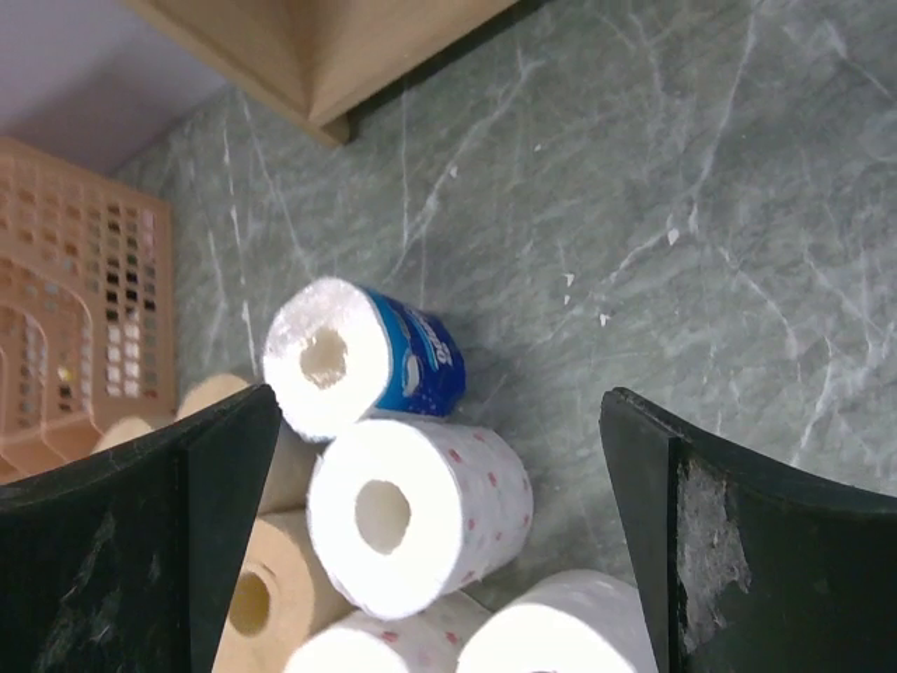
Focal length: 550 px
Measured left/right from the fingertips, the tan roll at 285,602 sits 108 mm to the left.
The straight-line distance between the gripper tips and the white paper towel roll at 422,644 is 230 mm.
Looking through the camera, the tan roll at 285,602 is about 349 mm away.
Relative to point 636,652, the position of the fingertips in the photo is higher.
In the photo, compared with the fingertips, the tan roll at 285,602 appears lower.
